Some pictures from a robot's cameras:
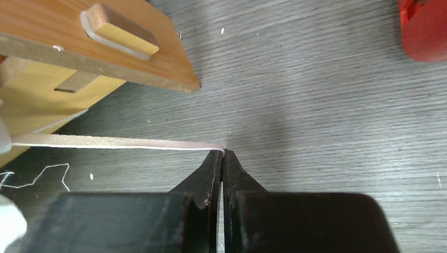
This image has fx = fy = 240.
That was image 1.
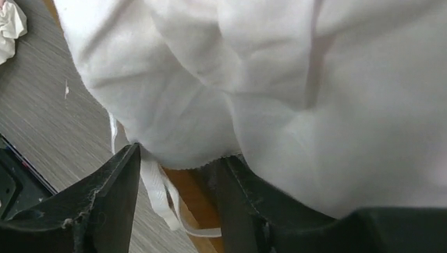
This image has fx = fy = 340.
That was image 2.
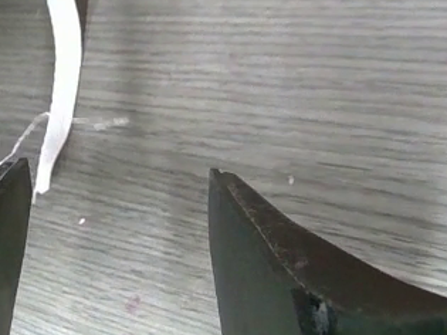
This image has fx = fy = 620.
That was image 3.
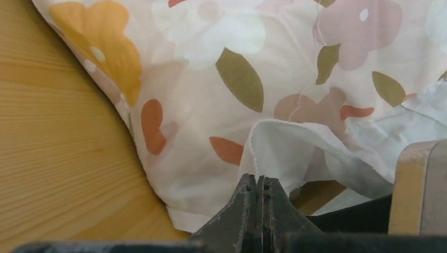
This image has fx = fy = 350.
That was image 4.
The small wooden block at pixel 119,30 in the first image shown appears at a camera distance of 3.8 inches.
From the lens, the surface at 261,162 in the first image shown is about 6.4 inches away.
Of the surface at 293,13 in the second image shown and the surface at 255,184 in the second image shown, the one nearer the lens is the surface at 293,13 in the second image shown.
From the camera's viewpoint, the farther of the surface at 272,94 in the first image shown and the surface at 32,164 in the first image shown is the surface at 32,164 in the first image shown.
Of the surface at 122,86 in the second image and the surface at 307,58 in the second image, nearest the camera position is the surface at 307,58 in the second image.
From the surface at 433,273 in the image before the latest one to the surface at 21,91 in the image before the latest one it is 5.9 inches.
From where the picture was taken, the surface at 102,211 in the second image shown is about 3.2 inches away.
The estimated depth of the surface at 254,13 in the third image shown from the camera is 7.3 inches.
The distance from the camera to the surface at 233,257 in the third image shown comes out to 4.5 inches.
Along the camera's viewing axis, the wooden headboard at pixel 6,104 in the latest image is 6.4 inches out.
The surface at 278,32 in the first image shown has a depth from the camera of 6.2 inches.
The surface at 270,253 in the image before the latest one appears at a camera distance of 3.7 inches.
